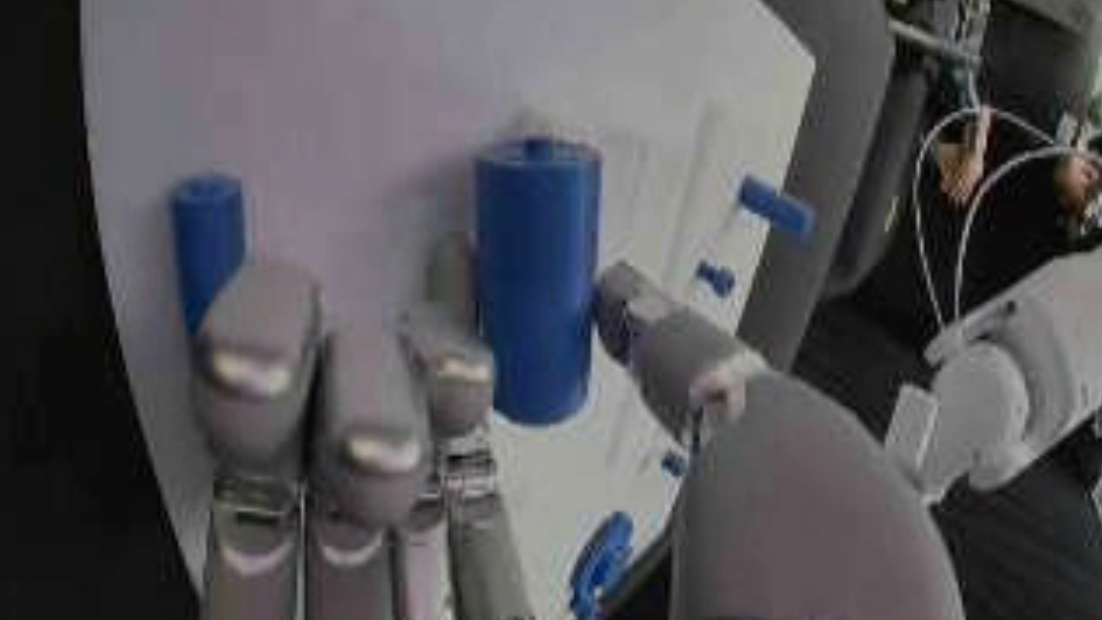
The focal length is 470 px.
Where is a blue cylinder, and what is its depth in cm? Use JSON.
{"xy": [533, 197], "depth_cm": 11.2}
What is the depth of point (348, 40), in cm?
9.2
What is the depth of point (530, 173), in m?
0.110
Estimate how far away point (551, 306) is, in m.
0.125
